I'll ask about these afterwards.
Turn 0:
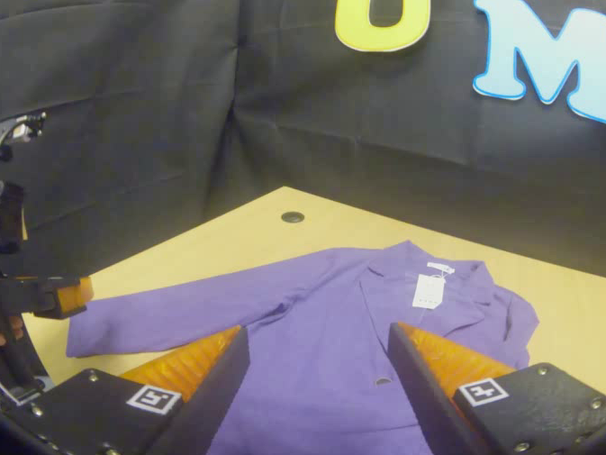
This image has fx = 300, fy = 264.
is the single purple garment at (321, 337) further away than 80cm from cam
no
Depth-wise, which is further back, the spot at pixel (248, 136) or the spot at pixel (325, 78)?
the spot at pixel (248, 136)
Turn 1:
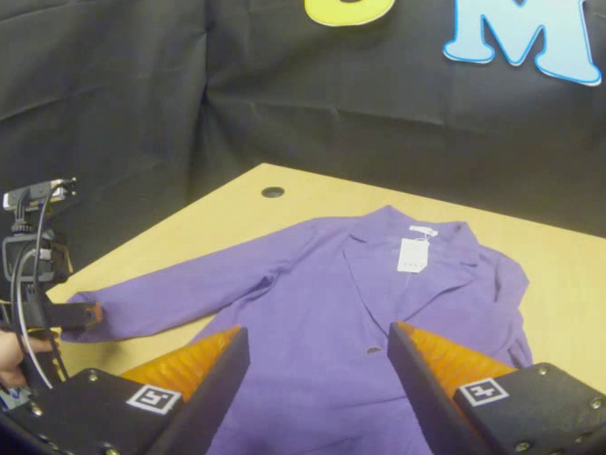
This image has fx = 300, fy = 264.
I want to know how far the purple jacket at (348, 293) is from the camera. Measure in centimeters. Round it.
~37cm
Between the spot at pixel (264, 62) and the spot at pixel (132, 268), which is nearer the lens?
the spot at pixel (132, 268)
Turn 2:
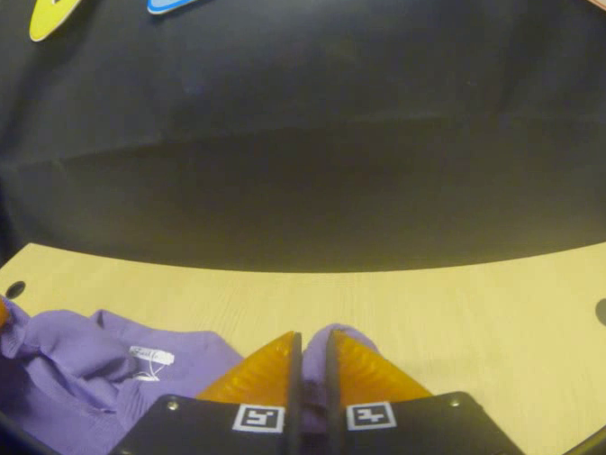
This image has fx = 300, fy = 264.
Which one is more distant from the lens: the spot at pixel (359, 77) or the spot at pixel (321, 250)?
the spot at pixel (321, 250)
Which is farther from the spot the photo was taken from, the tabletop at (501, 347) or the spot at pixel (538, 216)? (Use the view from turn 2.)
the spot at pixel (538, 216)
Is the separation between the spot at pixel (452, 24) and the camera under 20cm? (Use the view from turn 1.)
no
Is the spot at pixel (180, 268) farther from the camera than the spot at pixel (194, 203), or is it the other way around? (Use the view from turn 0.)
the spot at pixel (194, 203)
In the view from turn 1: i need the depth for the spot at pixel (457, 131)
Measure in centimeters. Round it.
~51cm
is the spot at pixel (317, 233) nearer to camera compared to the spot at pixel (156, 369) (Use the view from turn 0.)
no
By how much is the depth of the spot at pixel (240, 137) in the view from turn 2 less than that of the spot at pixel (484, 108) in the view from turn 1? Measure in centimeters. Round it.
19cm
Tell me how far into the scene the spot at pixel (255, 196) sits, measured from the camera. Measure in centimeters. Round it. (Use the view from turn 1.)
~63cm
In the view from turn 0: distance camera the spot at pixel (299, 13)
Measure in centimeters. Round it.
~61cm
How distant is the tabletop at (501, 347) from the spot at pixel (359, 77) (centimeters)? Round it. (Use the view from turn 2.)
~30cm
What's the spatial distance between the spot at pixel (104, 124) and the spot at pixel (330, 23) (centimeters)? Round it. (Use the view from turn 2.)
~30cm
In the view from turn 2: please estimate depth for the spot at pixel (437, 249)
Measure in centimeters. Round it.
~30cm
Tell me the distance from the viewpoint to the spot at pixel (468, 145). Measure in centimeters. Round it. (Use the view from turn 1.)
~51cm
